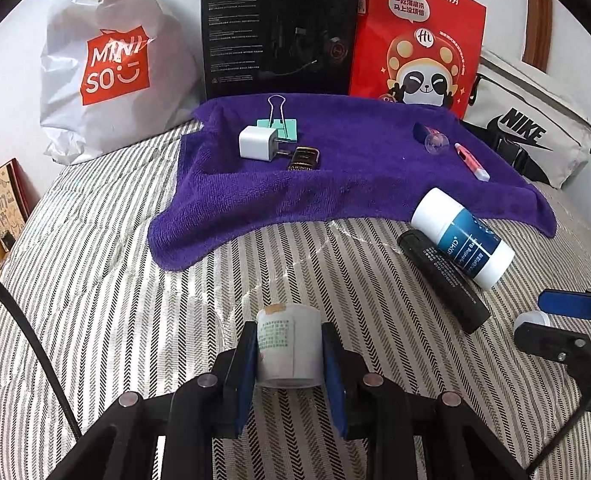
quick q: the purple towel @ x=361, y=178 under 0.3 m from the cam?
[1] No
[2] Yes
[2] Yes

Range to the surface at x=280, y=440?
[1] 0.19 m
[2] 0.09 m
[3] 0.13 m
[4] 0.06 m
[2] 0.09 m

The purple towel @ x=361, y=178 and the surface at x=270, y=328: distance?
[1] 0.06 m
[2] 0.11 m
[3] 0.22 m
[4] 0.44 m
[2] 0.11 m

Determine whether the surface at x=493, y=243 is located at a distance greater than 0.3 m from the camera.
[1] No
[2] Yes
[1] No

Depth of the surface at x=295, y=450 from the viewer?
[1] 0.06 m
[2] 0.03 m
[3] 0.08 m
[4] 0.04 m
[3] 0.08 m

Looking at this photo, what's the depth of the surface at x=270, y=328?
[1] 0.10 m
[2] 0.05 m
[1] 0.10 m

